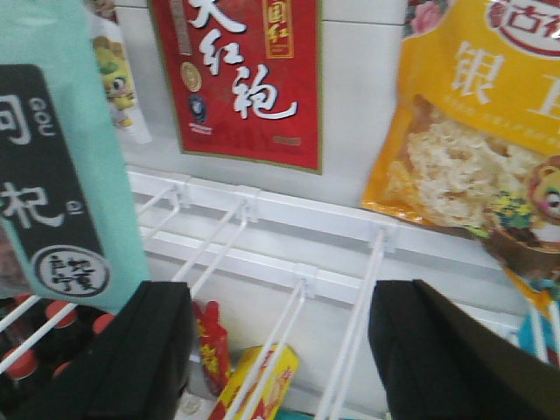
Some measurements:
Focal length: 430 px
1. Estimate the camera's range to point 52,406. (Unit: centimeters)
7.1 cm
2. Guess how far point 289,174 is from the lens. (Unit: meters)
0.462 m
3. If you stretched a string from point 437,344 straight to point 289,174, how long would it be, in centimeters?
37.7 cm
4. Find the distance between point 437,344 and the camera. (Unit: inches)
3.5 in
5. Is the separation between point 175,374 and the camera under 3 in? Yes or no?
No
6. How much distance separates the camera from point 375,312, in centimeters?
10.9 cm
